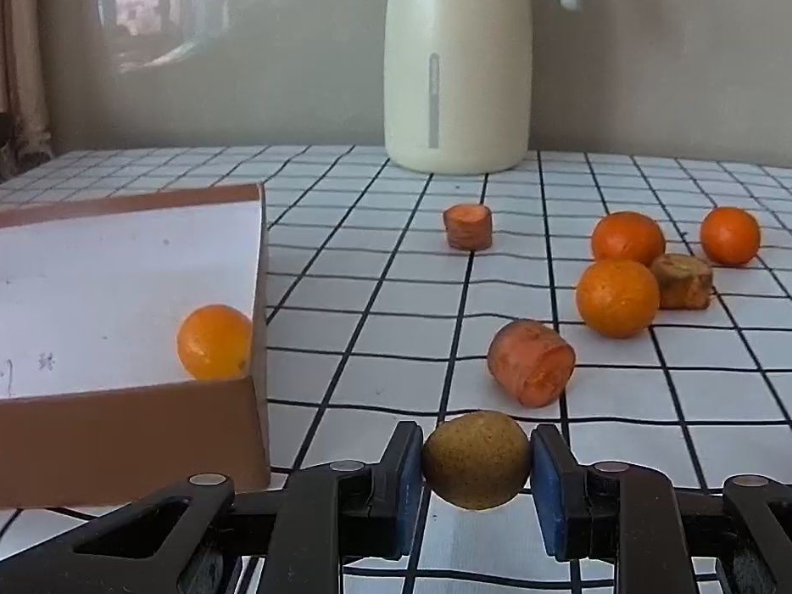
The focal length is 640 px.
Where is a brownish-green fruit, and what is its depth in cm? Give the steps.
Position in the image: (476, 461)
Edge pixels: (468, 412), (487, 509)
Size in the image = sqrt((487 - 468)^2 + (509 - 412)^2) = 99 px
Real size ≈ 2.2 cm
Depth = focal length * real size / size in the image = 640 * 2.2 / 99 = 14.2 cm
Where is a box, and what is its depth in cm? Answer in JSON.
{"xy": [54, 423], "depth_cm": 16.0}
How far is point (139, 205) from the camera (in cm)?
33.5
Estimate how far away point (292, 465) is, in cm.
21.0
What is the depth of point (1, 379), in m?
0.232
